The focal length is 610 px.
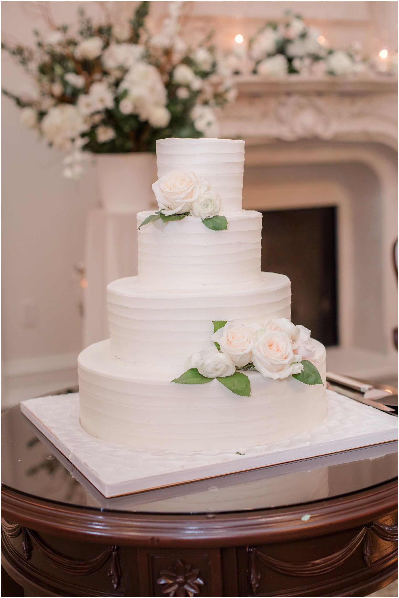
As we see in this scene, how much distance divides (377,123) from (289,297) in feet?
9.64

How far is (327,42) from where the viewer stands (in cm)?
404

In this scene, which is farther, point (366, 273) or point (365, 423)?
point (366, 273)

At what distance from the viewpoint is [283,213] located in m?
4.61

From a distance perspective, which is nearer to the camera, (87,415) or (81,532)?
(81,532)

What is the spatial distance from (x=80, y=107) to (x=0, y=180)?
42.9 inches

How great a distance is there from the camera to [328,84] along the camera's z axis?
3.74 metres

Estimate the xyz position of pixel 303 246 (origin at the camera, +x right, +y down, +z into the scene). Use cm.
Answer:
(80, -40, 470)

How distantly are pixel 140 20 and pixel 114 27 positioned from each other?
0.44ft

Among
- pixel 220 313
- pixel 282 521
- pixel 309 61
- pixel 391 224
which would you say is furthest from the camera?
pixel 391 224

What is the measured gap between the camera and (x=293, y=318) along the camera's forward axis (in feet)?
15.0

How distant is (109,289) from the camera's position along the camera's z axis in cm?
152

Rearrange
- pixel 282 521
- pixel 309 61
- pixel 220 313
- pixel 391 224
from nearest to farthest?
pixel 282 521 < pixel 220 313 < pixel 309 61 < pixel 391 224

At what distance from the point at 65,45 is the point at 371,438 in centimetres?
223

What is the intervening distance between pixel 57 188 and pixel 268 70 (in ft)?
4.74

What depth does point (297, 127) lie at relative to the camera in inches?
151

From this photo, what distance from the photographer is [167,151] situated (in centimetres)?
152

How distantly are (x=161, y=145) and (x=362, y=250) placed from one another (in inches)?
138

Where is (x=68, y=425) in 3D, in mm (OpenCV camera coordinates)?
(-336, 323, 1561)

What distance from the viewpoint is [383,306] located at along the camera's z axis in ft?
15.1

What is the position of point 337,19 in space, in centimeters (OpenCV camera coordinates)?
(91, -186, 404)

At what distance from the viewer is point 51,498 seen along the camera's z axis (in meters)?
1.18
